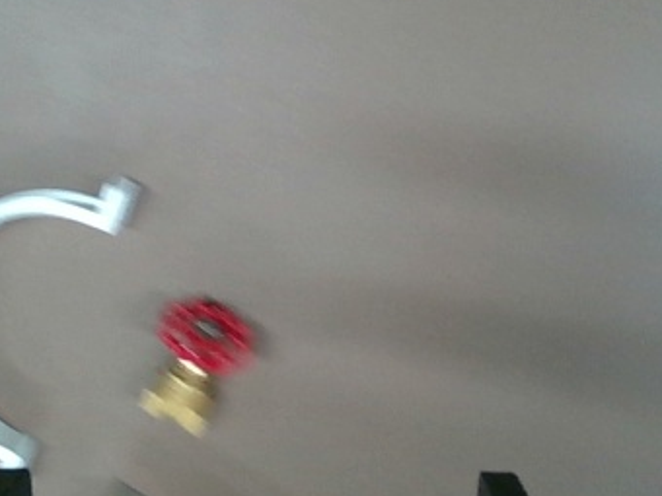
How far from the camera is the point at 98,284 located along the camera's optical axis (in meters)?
0.443

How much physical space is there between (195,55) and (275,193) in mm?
89

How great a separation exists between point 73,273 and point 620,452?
1.116 feet

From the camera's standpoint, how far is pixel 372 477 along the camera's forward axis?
0.462m

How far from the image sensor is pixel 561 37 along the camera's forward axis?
41.0 cm

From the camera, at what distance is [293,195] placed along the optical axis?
0.429m

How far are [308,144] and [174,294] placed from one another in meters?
0.118

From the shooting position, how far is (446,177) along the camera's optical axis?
425 millimetres

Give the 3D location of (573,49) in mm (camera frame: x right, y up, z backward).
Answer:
(131, 108, -411)

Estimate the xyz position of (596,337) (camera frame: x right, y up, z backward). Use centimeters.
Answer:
(15.2, -5.1, -44.1)

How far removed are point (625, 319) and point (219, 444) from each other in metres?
0.251

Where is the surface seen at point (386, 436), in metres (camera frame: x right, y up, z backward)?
(0.033, -0.113, -0.456)

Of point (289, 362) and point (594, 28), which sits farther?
point (289, 362)

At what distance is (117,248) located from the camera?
1.437ft

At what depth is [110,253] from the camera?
1.439ft

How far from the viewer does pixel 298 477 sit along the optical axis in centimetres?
46.3

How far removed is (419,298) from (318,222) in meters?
0.073

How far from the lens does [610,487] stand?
45.9 cm

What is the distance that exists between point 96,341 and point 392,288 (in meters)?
0.179

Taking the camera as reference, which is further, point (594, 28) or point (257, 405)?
point (257, 405)

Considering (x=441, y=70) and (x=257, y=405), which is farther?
(x=257, y=405)
